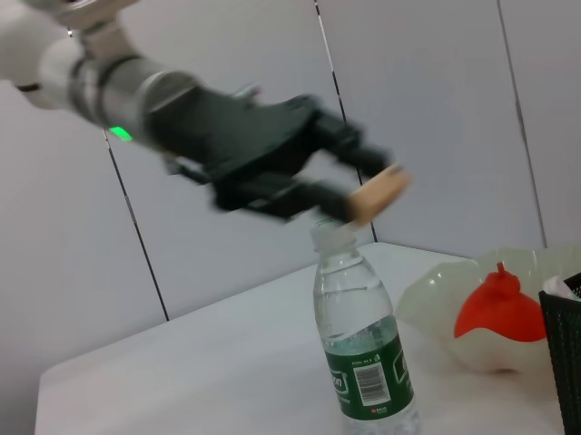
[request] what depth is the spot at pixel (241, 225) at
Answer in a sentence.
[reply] Measured from the camera, the spot at pixel (241, 225) is 37.0in away.
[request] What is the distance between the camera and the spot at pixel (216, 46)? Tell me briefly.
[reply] The depth at the spot at pixel (216, 46) is 35.4in.
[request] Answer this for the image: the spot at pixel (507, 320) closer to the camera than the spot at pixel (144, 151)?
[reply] Yep
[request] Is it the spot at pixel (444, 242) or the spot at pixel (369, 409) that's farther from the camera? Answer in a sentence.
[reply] From the camera's viewpoint, the farther of the spot at pixel (444, 242) and the spot at pixel (369, 409) is the spot at pixel (444, 242).
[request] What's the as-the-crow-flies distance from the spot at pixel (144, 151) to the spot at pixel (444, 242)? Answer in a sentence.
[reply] Taking depth into account, the spot at pixel (144, 151) and the spot at pixel (444, 242) are 19.2in apart.
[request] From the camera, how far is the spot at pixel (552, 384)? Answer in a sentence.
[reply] The camera is separated from the spot at pixel (552, 384) by 17.7in.
